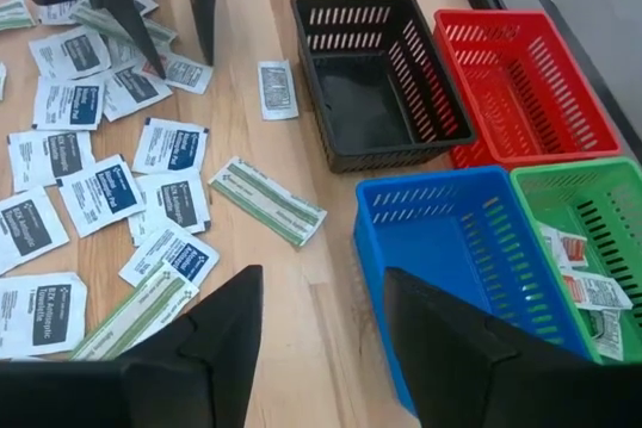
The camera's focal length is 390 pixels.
[request] Relative to the small white packet seen at 36,327, which way, left or right in the camera view, is the gripper's sideways misalignment?
[reply] right
[request] To protect a centred gripper from the small white packet seen at 36,327, on which side should a bumper pad go, left or right?
[reply] left
[request] With the least rotation, the arm should get the printed white packet seen at 22,231 off the edge of the image. Should the camera yaw right or left?
[reply] right
[request] With y growing downward, would a filter keeping objects whose y is greater than the y of the printed white packet seen at 22,231 keep the small white packet seen at 36,327?
[reply] yes
[request] With col = int(2 * x / width), which index would the printed white packet seen at 22,231 get, column 0 or column 1?
[reply] column 0
